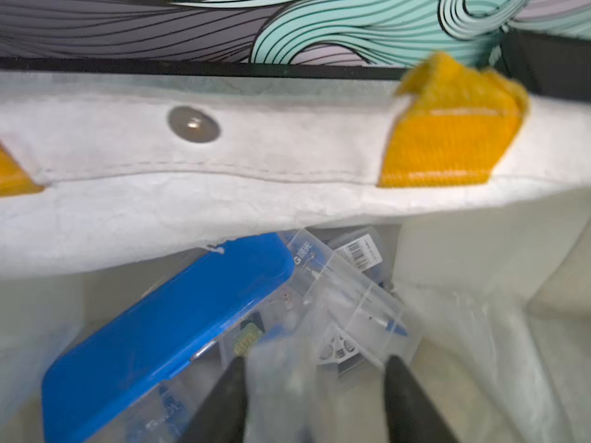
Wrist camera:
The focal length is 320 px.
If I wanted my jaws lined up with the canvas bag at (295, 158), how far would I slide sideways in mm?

6 to the left

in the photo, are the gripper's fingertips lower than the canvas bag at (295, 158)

yes

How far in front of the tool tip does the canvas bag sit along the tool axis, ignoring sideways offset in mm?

24

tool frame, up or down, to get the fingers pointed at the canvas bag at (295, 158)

up

